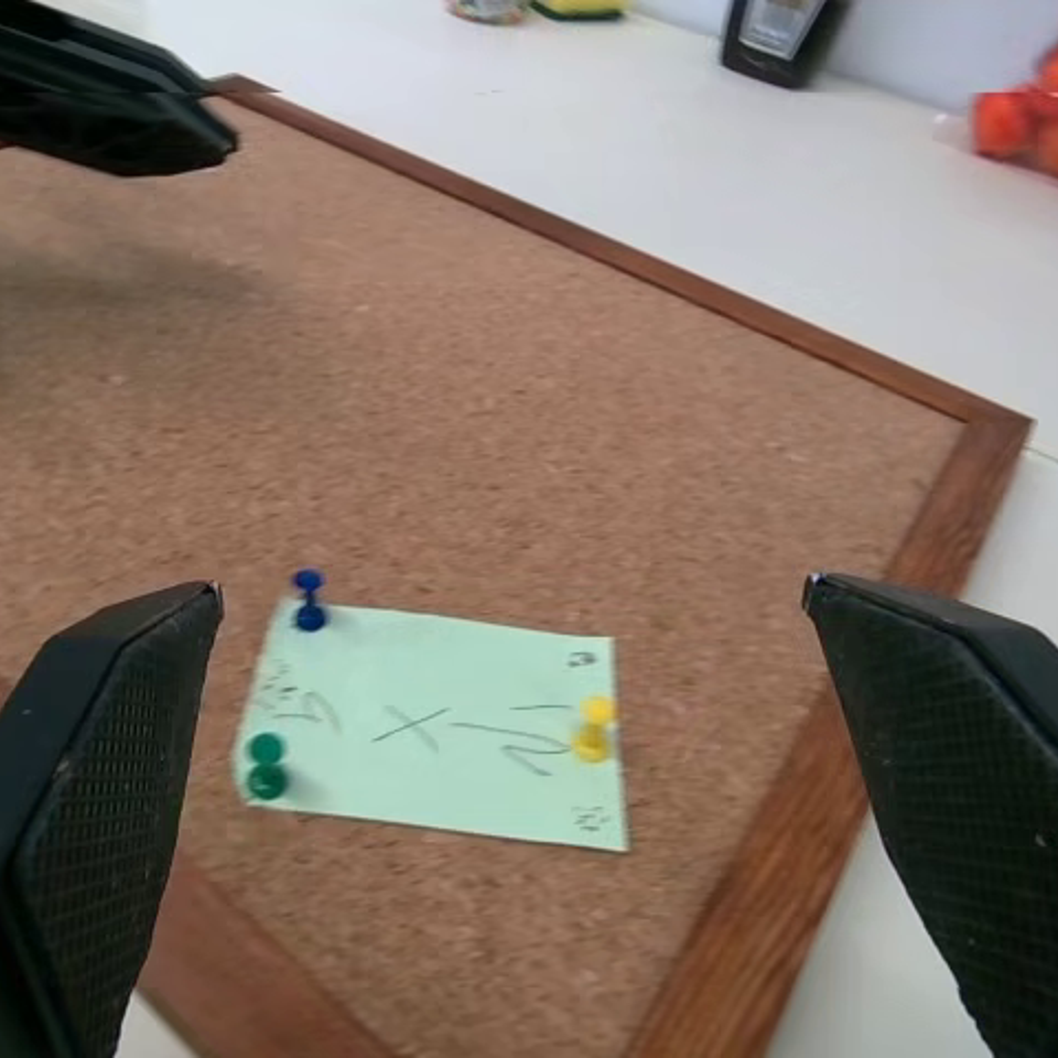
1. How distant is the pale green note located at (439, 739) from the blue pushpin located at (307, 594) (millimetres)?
42 mm
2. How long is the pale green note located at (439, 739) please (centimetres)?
7.5 cm
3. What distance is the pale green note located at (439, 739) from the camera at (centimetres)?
17.3 cm
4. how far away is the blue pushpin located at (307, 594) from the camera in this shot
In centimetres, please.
18.6 cm
